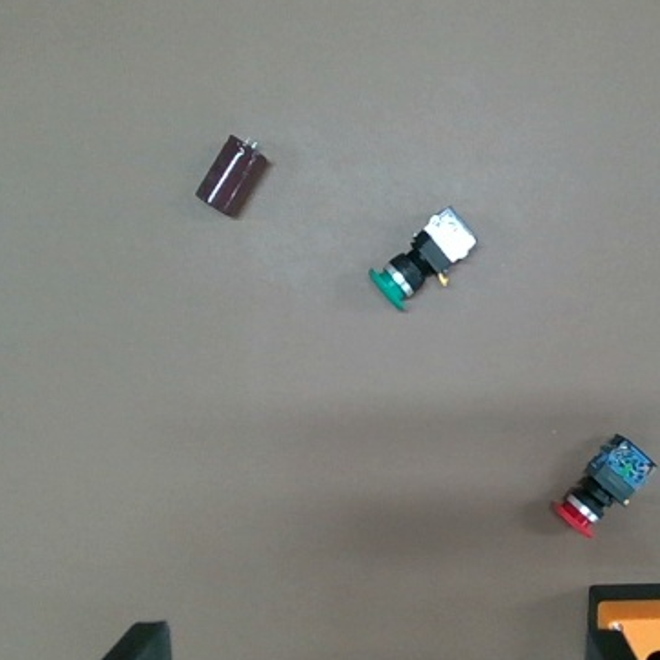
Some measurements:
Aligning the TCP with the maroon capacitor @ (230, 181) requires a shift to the left.
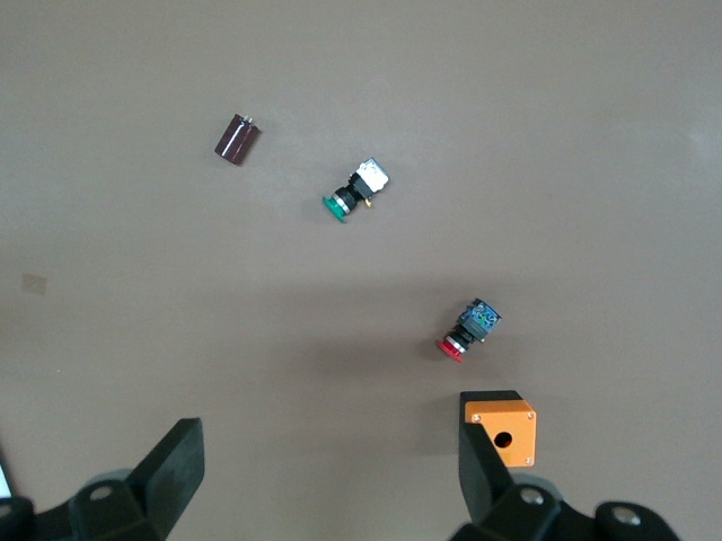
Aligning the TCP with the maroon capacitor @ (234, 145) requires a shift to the left.
